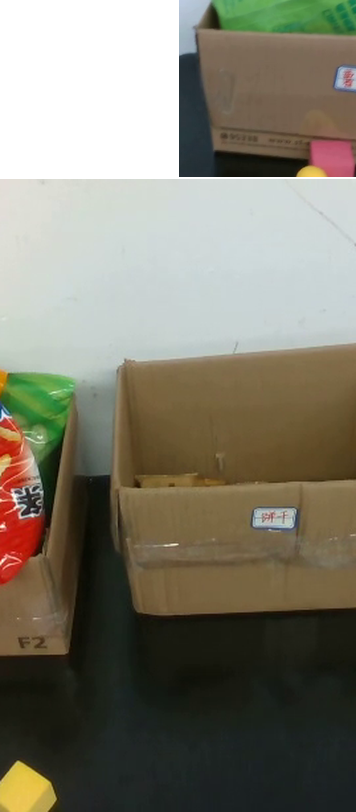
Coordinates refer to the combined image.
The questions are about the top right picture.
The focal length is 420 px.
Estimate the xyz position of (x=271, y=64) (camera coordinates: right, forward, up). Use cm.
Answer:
(0.4, 37.5, 2.1)

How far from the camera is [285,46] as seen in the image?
36.5 cm

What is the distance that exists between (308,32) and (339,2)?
0.036 metres

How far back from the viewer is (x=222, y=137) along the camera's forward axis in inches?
17.18

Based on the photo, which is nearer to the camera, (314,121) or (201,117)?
(314,121)

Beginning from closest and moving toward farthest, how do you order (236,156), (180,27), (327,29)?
(327,29)
(236,156)
(180,27)

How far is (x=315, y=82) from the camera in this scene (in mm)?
380

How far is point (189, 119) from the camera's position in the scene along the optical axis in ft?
1.642

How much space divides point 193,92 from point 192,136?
0.298 ft

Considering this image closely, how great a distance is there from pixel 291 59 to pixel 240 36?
4.8 cm

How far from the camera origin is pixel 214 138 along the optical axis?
439mm

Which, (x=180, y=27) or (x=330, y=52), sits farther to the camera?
(x=180, y=27)

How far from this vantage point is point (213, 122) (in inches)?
16.77

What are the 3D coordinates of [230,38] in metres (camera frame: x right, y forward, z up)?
(-0.032, 0.367, 0.043)

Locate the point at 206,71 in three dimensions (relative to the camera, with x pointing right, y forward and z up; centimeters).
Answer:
(-5.6, 38.8, 1.6)

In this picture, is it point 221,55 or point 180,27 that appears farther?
point 180,27

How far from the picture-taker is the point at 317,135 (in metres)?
0.416

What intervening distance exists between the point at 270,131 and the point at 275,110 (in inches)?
1.06

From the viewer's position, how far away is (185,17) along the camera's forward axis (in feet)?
1.970

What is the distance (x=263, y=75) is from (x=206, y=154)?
0.123 meters

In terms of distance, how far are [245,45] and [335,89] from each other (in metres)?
0.089

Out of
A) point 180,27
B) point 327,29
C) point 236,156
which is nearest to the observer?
point 327,29

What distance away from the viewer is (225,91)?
399mm
